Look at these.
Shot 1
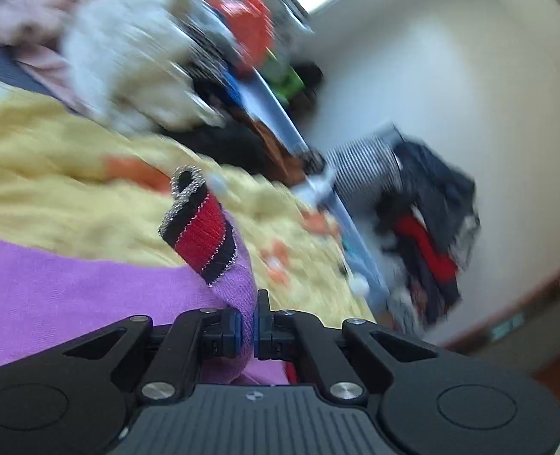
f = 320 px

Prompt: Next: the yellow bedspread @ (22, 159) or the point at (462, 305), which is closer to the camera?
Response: The yellow bedspread @ (22, 159).

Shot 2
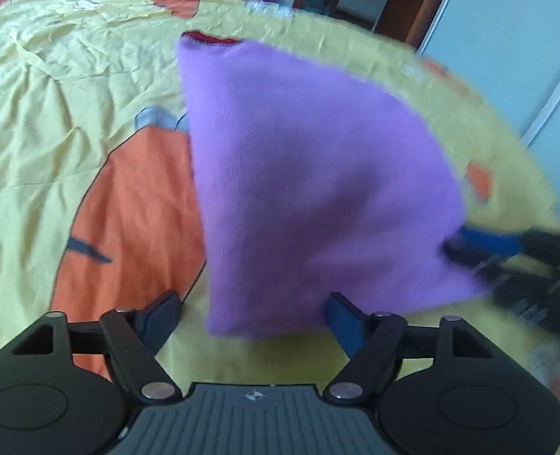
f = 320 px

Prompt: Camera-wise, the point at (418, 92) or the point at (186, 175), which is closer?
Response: The point at (186, 175).

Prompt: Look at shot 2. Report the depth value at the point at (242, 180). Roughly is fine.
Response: 158 mm.

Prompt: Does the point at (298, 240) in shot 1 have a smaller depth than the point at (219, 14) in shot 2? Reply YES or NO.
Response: NO.

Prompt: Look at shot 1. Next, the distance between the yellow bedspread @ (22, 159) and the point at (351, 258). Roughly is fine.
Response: 880 mm.

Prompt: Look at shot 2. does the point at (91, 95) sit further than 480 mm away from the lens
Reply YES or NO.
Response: NO.

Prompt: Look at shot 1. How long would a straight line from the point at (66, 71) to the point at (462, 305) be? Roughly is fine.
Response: 2651 mm.

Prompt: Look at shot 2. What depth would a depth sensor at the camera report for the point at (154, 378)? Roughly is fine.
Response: 62 mm.

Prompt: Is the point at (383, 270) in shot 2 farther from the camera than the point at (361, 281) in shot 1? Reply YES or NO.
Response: NO.

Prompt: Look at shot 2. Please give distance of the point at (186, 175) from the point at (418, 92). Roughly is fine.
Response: 416 mm.

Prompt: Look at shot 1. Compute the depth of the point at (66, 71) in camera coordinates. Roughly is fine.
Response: 367 mm.

